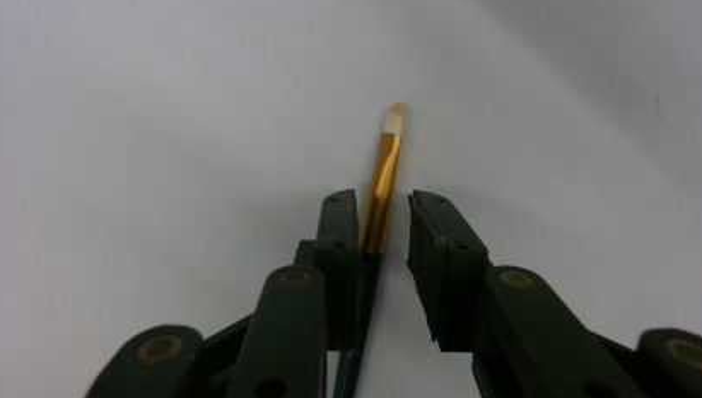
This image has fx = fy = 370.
### Compute the depth of the pencil at column 381, row 199 in camera coordinates. Measure in inches.
about 4.2in

### Any idea how far the pencil at column 381, row 199 is from the point at column 265, row 45? Measure in inches.
about 2.2in

### In this picture, how far from the camera is the point at column 200, row 291? Measure in inches.
about 4.7in

